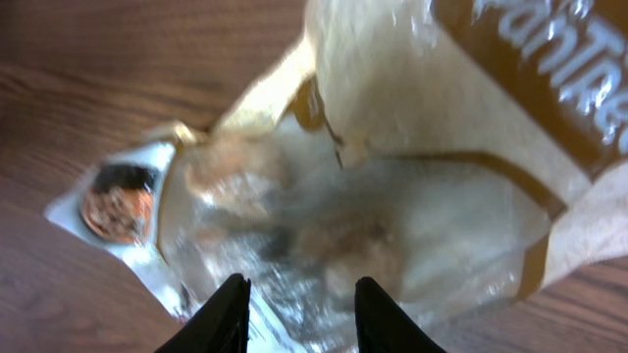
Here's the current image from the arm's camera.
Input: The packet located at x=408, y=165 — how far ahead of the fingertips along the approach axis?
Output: 4.0 cm
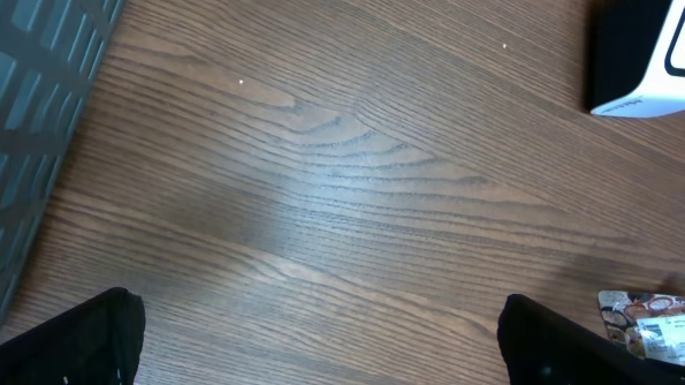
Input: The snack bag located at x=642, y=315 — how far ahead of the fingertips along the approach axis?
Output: 18.8 cm
